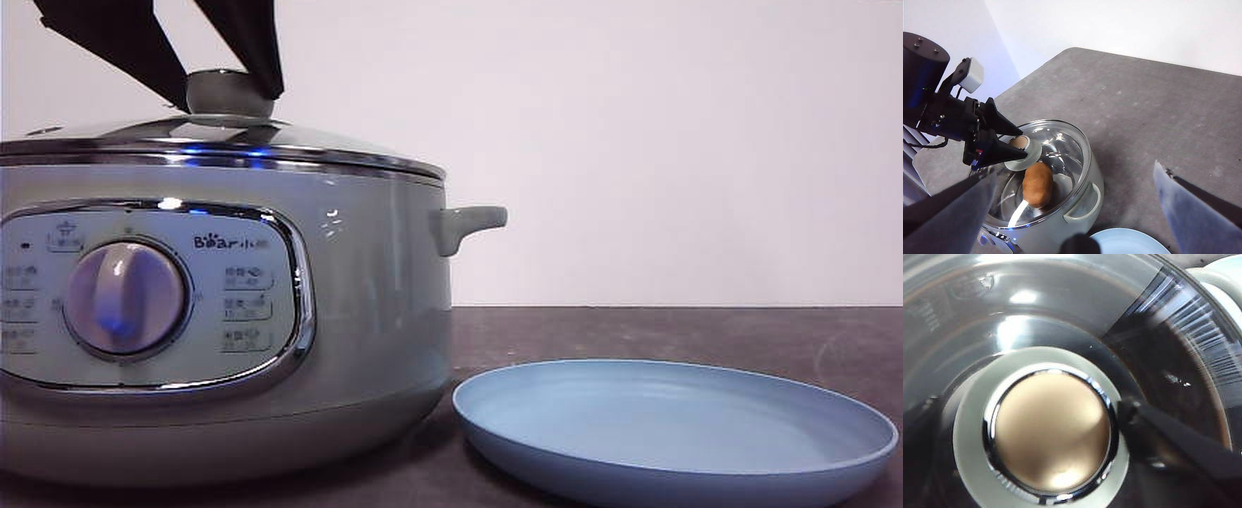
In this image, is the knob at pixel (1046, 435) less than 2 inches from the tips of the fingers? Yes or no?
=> Yes.
